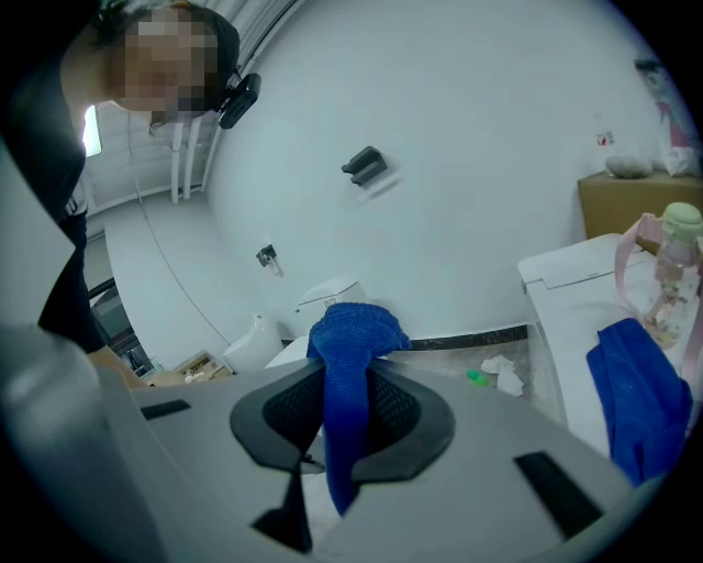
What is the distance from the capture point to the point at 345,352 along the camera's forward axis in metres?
0.091

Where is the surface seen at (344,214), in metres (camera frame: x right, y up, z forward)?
(-0.023, 0.337, 0.876)

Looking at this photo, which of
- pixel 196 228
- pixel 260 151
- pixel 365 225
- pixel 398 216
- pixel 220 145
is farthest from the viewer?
pixel 196 228

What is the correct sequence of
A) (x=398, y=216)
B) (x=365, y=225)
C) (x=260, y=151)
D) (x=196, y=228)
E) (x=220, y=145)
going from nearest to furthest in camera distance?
(x=398, y=216), (x=365, y=225), (x=260, y=151), (x=220, y=145), (x=196, y=228)

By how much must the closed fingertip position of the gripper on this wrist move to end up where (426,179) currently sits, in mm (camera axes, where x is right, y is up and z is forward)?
(331, 454, 487)

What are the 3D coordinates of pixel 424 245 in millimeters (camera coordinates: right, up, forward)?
(348, 141, 714)

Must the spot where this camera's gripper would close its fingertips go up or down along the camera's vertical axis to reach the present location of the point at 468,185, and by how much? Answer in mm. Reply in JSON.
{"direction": "up", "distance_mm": 408}

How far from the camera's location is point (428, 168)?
0.570 metres

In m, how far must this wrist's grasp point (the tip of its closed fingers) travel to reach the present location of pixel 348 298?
0.618

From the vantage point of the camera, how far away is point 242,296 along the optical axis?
2015 mm

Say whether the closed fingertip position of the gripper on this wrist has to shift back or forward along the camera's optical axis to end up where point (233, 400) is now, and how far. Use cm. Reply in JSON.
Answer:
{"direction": "back", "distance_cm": 5.8}

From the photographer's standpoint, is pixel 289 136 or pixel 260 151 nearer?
pixel 289 136

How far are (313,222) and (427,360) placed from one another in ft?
3.541

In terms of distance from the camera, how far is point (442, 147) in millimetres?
505

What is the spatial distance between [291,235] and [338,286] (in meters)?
0.663

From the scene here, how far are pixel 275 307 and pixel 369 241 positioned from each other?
143.6 cm

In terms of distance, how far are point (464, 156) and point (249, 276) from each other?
7.305 ft

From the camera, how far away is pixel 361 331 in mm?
97

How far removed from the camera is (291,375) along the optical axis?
2.97 inches

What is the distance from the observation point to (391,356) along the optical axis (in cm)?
102.6

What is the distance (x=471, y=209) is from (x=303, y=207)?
3.023 ft

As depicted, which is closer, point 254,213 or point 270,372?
point 270,372

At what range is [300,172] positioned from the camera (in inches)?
35.71

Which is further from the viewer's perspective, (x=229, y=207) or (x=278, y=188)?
(x=229, y=207)

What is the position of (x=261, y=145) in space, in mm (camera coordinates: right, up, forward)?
(-655, 993, 981)

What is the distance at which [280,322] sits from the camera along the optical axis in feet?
6.179

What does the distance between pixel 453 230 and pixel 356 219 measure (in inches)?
18.57
